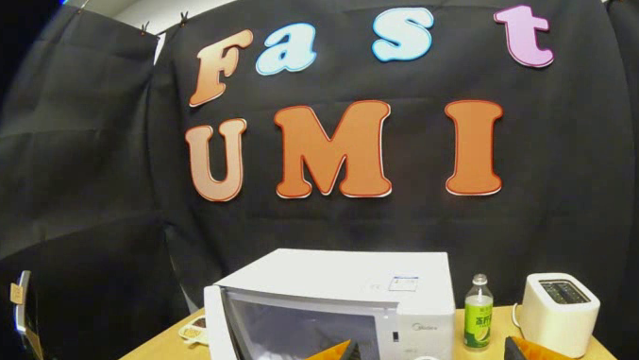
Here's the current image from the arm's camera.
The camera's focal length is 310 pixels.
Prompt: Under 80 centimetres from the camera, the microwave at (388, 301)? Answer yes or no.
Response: Yes

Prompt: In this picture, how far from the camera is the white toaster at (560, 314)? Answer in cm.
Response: 37.4 centimetres

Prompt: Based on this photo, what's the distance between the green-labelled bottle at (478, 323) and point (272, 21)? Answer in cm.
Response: 127.2 centimetres

